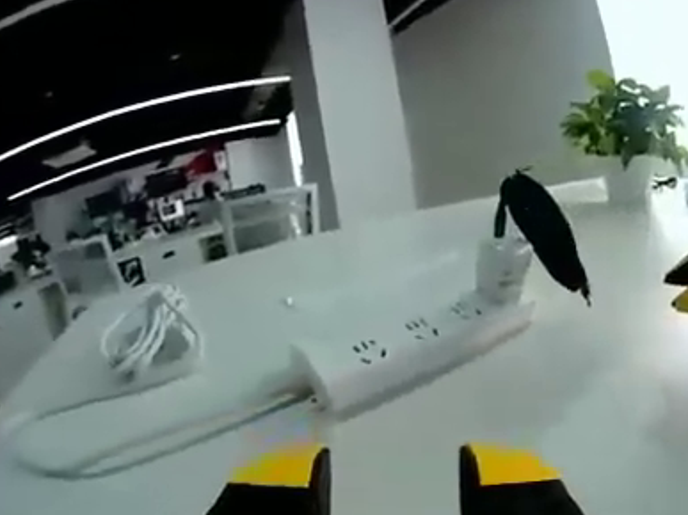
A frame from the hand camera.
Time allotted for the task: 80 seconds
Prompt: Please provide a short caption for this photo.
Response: A power strip on a white table

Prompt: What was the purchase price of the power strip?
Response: The photo cannot show that.

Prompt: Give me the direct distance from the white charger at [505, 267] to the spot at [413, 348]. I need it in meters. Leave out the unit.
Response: 0.10

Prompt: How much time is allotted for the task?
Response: 80 seconds

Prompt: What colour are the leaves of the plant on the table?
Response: Green

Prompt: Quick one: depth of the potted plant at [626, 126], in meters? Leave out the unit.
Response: 0.70

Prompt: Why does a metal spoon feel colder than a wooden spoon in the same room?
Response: Metal conducts heat away from the hand faster than wood does.

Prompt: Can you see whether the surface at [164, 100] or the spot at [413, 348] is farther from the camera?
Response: surface at [164, 100]

